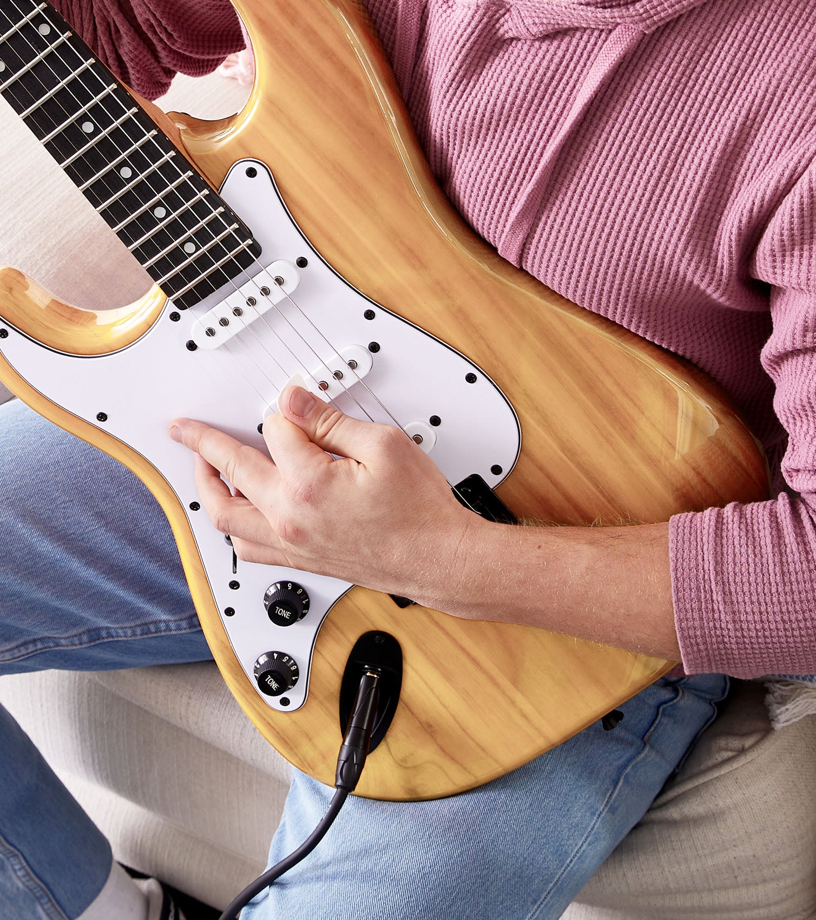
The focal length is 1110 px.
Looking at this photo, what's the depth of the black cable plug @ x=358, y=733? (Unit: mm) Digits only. 639
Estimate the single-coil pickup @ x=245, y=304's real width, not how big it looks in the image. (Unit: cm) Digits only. 2.0
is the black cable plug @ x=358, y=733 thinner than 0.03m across Yes.
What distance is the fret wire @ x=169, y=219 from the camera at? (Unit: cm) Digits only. 62.1
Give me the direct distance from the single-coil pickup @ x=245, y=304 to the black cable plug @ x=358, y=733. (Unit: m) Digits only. 0.253
